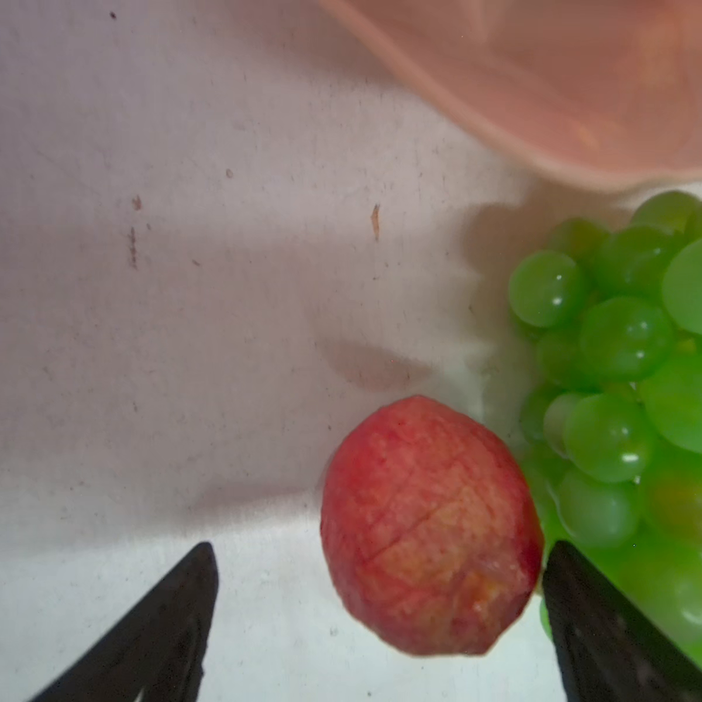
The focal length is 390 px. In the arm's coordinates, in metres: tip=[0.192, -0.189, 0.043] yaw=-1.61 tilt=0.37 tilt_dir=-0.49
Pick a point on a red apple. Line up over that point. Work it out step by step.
Red apple: pixel (430, 534)
Going straight down, the gripper lands at: (373, 572)
Offset right in the picture ≈ 0.010 m
Offset up in the picture ≈ 0.013 m
Picture right, in the arm's axes = (cos(yaw), sin(yaw)) = (cos(-1.61), sin(-1.61)) = (-0.039, -0.999)
Picture up, in the arm's axes = (-sin(yaw), cos(yaw)) = (0.999, -0.039)
Move = offset right * picture right + offset up * picture up = 0.010 * (-0.039, -0.999) + 0.013 * (0.999, -0.039) = (0.013, -0.010) m
Target = tip + move = (0.192, -0.189) + (0.013, -0.010) = (0.205, -0.199) m
Distance to move = sqrt(0.013^2 + (-0.010)^2) = 0.016 m
Lined up to begin with (within 0.02 m)? 0.016 < 0.02, so yes
